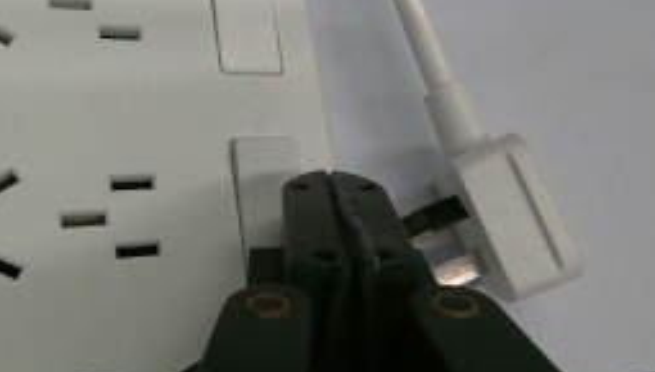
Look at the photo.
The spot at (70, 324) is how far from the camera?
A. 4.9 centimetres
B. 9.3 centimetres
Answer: B.
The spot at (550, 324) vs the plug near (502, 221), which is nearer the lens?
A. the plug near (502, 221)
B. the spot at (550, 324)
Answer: A.
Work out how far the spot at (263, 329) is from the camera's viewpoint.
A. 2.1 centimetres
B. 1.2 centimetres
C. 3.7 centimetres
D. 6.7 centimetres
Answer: D.
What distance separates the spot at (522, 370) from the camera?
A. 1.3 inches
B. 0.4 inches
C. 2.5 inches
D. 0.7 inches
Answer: C.
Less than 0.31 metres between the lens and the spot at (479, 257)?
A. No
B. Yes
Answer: B.
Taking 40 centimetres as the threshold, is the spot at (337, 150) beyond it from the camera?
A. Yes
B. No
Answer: B.
